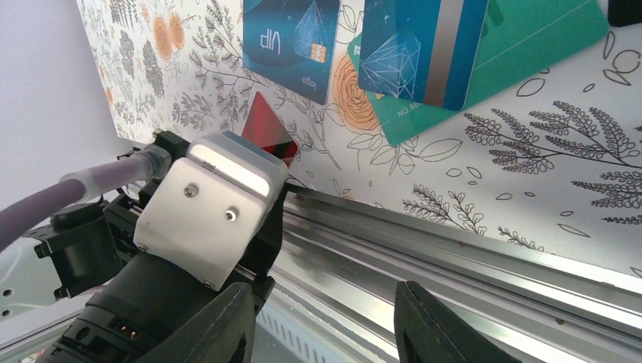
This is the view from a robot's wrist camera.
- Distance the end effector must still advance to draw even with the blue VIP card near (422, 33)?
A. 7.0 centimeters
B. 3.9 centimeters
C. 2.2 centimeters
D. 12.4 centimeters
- A
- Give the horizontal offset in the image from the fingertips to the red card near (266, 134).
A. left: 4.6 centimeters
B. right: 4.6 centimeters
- A
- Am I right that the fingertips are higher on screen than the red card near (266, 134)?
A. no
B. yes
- A
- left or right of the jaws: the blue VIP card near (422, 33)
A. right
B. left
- A
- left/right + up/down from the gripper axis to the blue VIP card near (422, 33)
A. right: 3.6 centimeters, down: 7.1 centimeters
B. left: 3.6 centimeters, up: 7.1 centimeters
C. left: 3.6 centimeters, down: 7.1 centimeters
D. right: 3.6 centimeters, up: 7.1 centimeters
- D
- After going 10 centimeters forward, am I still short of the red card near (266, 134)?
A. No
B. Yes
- B
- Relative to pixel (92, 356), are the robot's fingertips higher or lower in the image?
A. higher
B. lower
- A
